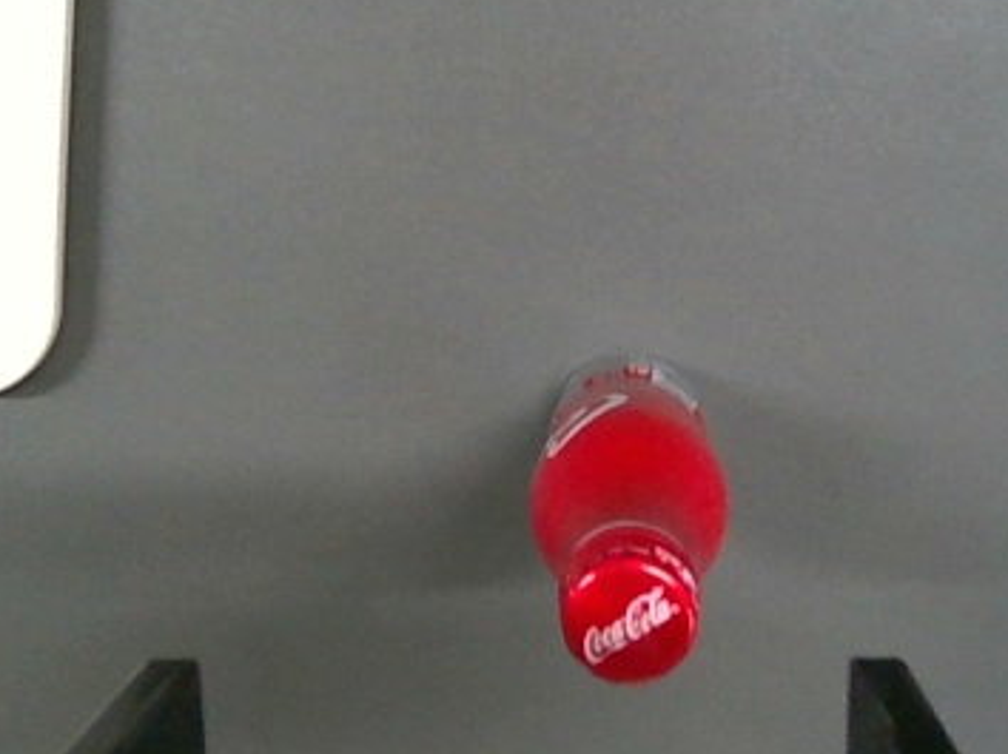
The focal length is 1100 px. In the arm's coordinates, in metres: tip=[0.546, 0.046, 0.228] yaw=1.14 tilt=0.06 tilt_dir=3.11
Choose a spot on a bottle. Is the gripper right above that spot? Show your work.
Bottle: at (662, 507)
Spot straight below the gripper: (551, 502)
Offset right in the image ≈ 0.024 m
Offset up in the image ≈ 0.003 m
Image right, in the arm's axes = (cos(yaw), sin(yaw)) = (cos(1.14), sin(1.14)) = (0.418, 0.909)
Image up, in the arm's axes = (-sin(yaw), cos(yaw)) = (-0.909, 0.418)
Move = offset right × image right + offset up × image up = 0.024 × (0.418, 0.909) + 0.003 × (-0.909, 0.418) = (0.007, 0.023) m
New position = tip + move = (0.546, 0.046) + (0.007, 0.023) = (0.553, 0.069) m
Distance to move = √(0.007² + 0.023²) = 0.024 m
Lined up (within 0.02 m)? 0.024 ≥ 0.02, so no
